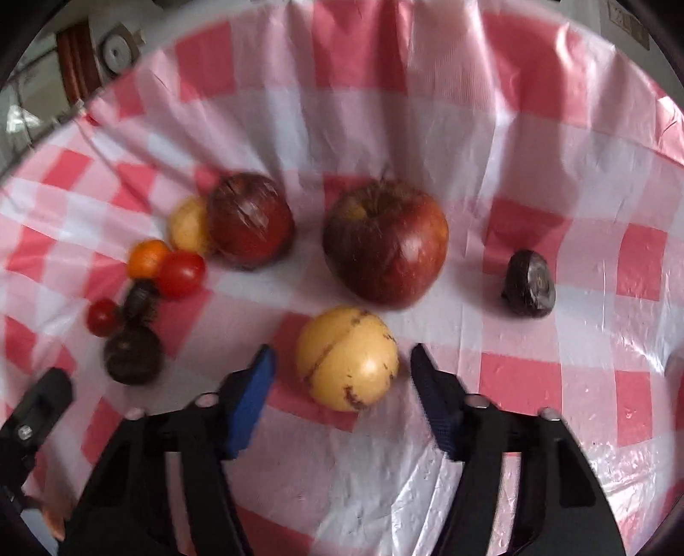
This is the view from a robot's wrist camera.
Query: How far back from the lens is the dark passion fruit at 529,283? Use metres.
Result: approx. 0.118 m
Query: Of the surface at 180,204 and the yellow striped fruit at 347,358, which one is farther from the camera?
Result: the surface at 180,204
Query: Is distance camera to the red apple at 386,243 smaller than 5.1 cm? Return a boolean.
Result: false
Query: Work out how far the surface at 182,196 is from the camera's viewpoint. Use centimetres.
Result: approx. 18.9 cm
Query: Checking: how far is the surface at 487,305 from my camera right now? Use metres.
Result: approx. 0.142 m
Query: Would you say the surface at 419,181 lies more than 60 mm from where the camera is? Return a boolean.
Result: true
